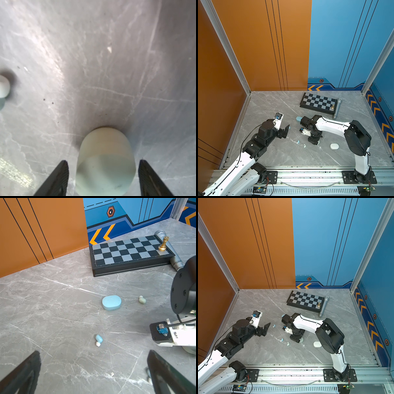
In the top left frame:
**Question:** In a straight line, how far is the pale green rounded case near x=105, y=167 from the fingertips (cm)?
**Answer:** 2.2

